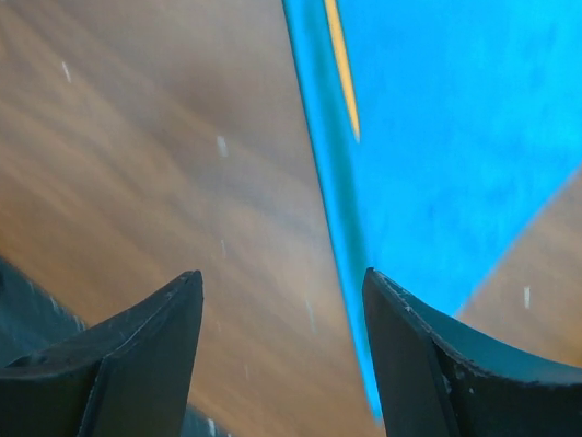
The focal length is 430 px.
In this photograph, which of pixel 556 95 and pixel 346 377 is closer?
pixel 556 95

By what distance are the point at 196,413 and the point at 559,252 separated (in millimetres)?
357

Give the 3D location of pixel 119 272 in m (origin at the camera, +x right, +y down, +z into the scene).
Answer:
(-0.161, 0.050, 0.401)

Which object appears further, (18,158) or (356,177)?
(18,158)

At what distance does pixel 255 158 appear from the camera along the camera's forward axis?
1.172 feet

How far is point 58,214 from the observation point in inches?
15.66

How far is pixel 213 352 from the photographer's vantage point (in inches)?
15.88

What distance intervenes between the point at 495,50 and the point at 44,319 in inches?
18.32

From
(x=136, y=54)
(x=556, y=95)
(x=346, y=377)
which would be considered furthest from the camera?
(x=346, y=377)

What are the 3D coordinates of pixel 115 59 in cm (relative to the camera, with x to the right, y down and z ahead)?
(-14.7, -13.3, 35.8)

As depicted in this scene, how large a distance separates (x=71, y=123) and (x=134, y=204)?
3.51 inches

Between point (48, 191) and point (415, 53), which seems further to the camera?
point (48, 191)

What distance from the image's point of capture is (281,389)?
400 millimetres

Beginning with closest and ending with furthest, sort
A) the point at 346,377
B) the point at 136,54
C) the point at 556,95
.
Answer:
the point at 556,95, the point at 136,54, the point at 346,377

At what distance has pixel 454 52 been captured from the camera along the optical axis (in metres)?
0.316

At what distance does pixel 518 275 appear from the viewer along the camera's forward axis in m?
0.343

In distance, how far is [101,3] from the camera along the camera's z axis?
350 millimetres

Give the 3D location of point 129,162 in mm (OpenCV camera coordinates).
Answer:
(-142, -49, 376)

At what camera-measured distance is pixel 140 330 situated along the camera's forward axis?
0.298 ft

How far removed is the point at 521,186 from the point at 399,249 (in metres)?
0.102

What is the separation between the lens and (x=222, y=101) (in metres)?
0.351

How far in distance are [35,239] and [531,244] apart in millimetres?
440

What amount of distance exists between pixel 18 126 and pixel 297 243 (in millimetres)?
274
